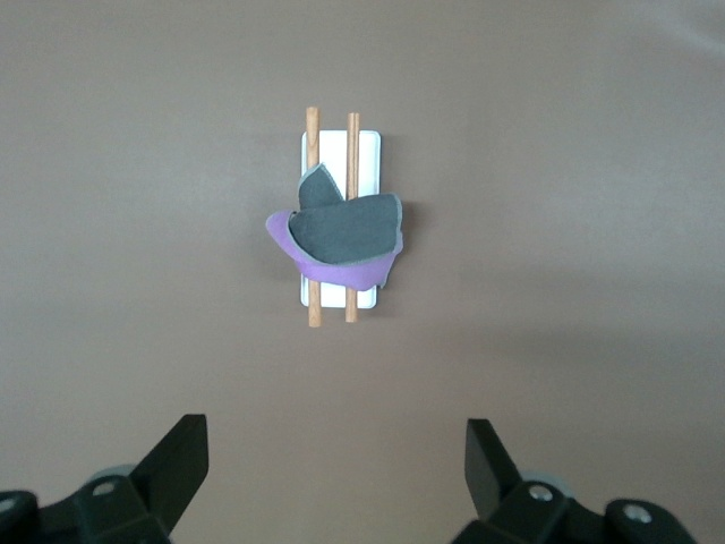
How far is point (508, 430) from me, looking through this camera (centimetres)? Leave out the unit.
62.7
Point (246, 169) and point (223, 264): distance (centimetres)? Leave out the unit.
13.9
Work out how far the towel at (346, 232) is from the camera's viewpoint. Give it in centimetres. Leave out the unit.
48.7
i need the depth for point (71, 508)
Give it in centimetres. Leave out the unit.
10.3
Report the depth value at point (246, 169). Give it in centimetres. Leave out the unit.
61.4
Tell me if point (223, 264) is beyond 200 centimetres from the camera.
no
